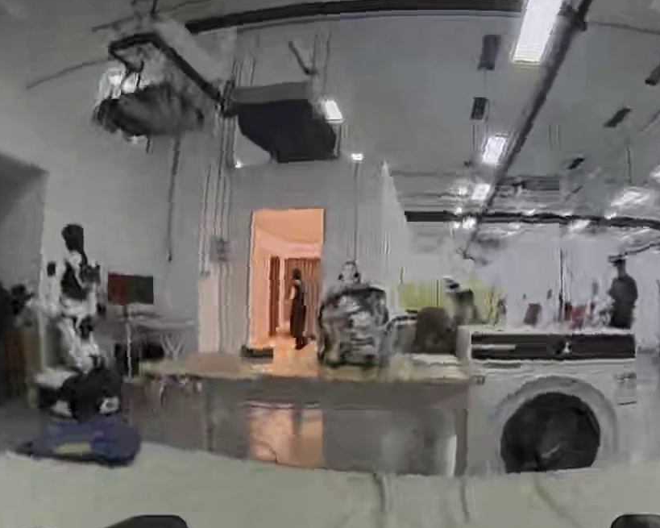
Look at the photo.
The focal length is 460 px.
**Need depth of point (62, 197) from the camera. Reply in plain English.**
The depth is 4.77 metres.

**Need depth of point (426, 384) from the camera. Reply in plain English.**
The depth is 1.21 metres.

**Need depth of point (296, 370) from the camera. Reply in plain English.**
The depth is 1.33 metres.

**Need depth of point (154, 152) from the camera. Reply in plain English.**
The depth is 6.54 metres.

